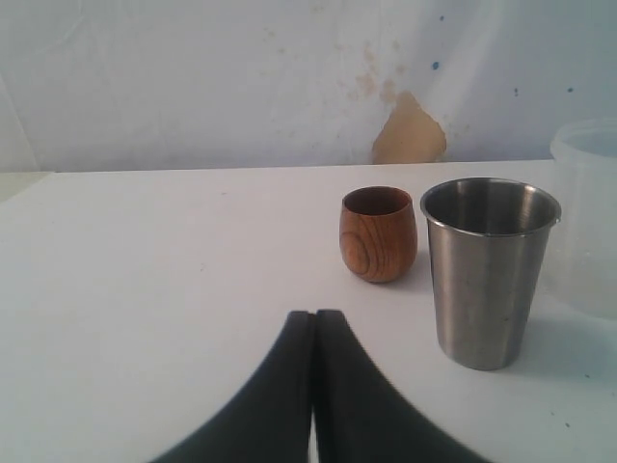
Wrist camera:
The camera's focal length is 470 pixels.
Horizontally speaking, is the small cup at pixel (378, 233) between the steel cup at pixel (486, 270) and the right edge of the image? No.
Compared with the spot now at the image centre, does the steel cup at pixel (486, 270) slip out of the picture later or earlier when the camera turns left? Earlier.
